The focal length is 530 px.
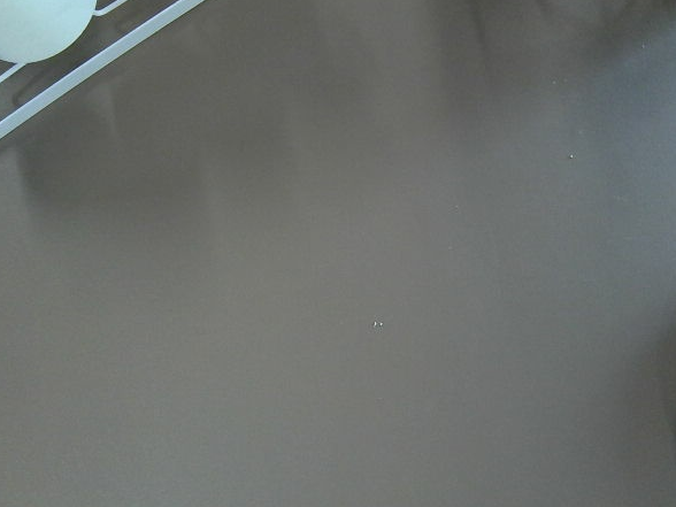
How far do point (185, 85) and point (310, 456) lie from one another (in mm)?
260

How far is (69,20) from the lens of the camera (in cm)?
26.9

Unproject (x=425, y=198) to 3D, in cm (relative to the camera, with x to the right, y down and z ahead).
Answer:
(5.9, -3.7, 36.0)

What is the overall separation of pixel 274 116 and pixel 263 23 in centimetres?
6.4

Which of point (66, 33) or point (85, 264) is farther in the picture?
point (85, 264)

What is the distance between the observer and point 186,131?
358 mm

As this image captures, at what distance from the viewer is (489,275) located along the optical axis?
35.8cm

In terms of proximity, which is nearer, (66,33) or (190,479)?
(66,33)

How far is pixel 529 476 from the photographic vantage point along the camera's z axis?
0.353 m

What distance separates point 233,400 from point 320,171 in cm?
16.2

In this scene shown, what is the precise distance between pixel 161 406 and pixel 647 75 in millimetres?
397

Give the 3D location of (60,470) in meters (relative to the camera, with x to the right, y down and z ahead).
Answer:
(-0.180, 0.141, 0.346)

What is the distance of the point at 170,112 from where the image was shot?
1.174 ft

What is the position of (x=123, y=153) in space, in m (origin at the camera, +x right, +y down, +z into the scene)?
(-0.143, -0.067, 0.356)

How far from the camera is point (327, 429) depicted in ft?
1.152

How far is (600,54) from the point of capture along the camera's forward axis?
1.203 ft

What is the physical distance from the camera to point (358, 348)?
0.354 metres

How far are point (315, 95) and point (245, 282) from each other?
0.134 m

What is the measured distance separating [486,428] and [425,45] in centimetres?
26.0

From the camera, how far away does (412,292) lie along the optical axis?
0.357 m
